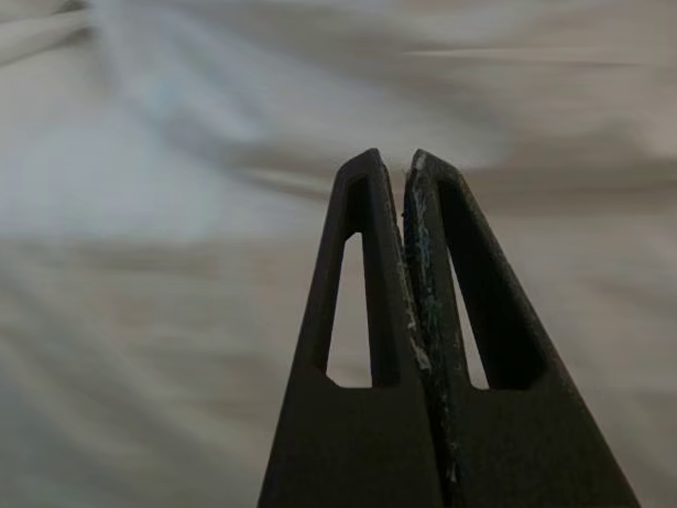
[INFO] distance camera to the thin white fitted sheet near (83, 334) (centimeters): 35.4
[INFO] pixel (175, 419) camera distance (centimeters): 37.1
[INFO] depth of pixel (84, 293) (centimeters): 34.4
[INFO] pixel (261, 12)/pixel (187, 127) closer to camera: pixel (261, 12)
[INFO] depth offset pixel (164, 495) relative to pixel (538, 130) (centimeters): 15.0
